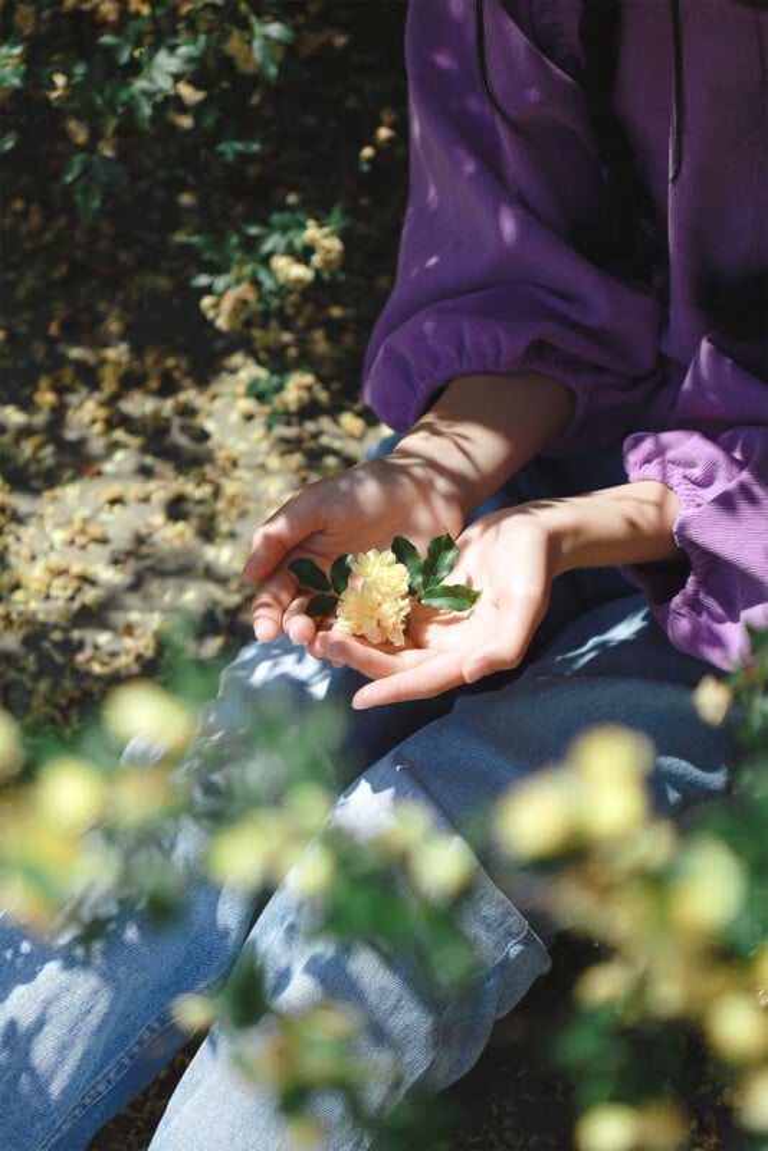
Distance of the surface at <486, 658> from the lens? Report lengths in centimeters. Roughly 84 cm from the viewpoint.
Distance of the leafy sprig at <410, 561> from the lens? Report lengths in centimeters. Roughly 89 cm from the viewpoint.
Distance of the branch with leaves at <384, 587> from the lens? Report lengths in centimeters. Roughly 86 cm from the viewpoint.
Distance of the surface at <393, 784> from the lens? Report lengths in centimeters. Roughly 87 cm from the viewpoint.
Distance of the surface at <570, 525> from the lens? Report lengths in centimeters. Roughly 90 cm from the viewpoint.
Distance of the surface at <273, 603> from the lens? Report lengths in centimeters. Roughly 89 cm from the viewpoint.
